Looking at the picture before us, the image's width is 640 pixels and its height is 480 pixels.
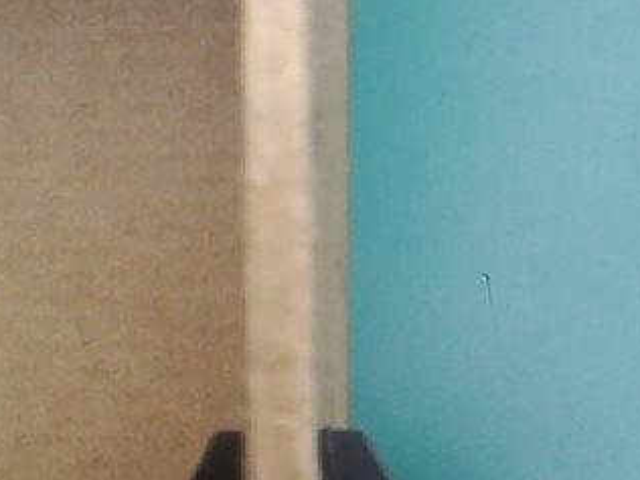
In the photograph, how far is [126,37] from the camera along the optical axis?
6.77 inches

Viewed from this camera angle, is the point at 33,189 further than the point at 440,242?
No

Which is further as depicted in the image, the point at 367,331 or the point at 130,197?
the point at 367,331

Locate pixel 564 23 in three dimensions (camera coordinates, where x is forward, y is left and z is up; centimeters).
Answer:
(45.8, -11.0, 9.8)

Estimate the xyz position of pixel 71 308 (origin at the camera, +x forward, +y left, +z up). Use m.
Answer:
(0.174, 0.044, -0.012)

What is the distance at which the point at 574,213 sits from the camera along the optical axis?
42.2cm

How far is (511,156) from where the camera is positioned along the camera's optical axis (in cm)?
43.8

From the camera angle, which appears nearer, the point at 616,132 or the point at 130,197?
the point at 130,197

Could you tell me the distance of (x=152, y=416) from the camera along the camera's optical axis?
0.175m

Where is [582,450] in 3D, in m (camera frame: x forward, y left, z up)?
(0.384, -0.099, -0.080)

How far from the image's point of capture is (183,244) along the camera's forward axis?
0.173 metres

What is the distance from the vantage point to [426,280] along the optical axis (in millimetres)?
423

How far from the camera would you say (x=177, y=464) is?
17.6 centimetres

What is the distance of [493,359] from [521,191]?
7.5 centimetres

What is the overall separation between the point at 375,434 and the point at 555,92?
0.171 metres

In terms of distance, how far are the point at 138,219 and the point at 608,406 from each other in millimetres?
267

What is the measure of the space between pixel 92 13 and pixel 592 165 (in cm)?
30.0

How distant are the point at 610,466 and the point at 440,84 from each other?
0.183 metres

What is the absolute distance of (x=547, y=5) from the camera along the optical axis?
0.464 metres

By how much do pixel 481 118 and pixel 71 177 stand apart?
0.301 m

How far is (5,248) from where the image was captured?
0.174 m
